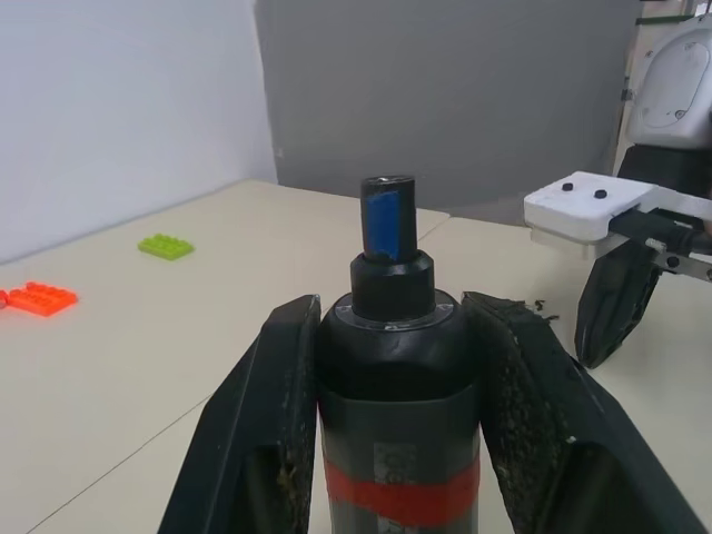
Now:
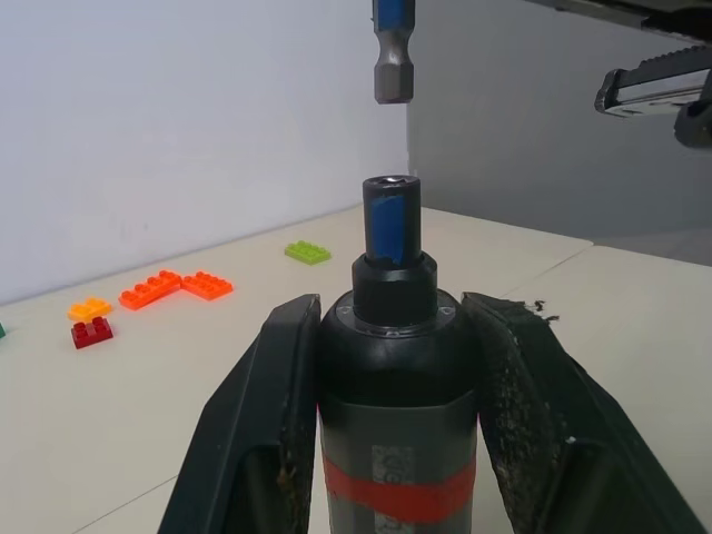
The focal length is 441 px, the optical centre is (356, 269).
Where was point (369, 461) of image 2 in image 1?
on the gripper
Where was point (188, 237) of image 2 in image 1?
[13, 241]
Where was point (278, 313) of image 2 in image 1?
on the gripper
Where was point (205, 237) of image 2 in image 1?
[37, 239]
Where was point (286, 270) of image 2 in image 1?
[141, 270]
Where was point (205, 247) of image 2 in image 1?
[38, 251]
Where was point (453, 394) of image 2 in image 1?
on the gripper
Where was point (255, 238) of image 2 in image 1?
[102, 235]
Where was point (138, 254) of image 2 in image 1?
out of view
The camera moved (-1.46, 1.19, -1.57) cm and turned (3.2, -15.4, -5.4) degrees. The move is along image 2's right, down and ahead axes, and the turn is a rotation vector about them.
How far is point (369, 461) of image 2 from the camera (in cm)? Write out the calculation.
Match in image 1: it moves with the camera, so can't triangulate
Depth ≈ 8.2 cm
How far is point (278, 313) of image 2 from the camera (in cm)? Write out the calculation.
Match in image 1: it moves with the camera, so can't triangulate
Depth ≈ 8.6 cm
